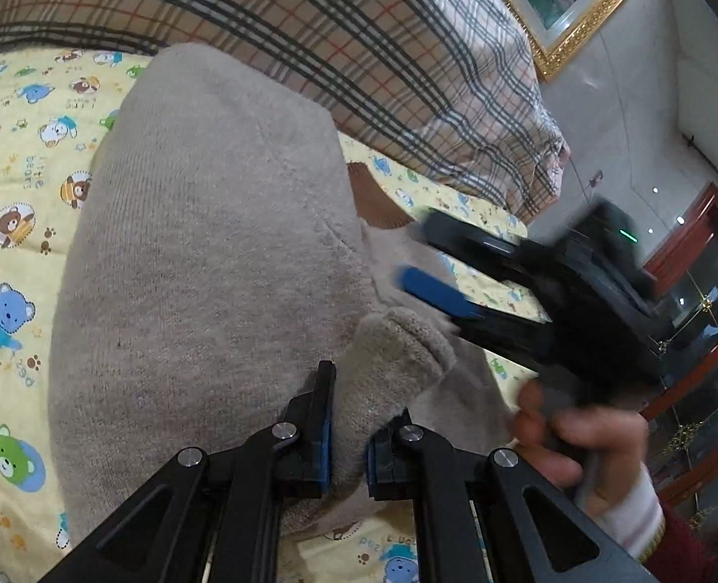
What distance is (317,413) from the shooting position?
0.081 m

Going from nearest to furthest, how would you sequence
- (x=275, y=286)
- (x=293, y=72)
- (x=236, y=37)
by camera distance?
(x=275, y=286) < (x=236, y=37) < (x=293, y=72)

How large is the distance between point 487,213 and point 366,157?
12.69 inches

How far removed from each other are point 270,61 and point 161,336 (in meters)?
0.324

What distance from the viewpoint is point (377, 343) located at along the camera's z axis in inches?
3.47

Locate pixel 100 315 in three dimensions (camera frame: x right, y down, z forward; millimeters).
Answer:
(-89, 8, 78)

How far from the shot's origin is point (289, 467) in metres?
0.064

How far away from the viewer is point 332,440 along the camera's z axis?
3.17 inches

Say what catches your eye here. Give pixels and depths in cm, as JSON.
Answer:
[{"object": "sweater", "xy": [213, 266], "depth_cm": 11.4}]

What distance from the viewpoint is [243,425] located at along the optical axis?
9.6 cm

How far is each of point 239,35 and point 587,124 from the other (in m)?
1.460

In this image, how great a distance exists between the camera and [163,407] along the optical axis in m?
0.081

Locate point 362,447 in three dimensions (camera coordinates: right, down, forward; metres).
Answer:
(0.001, 0.043, 0.077)

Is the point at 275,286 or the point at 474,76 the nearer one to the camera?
the point at 275,286

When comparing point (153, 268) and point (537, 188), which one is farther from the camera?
point (537, 188)

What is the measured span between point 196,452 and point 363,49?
0.400 m

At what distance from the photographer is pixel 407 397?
82mm

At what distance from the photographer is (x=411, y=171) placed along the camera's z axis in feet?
1.512
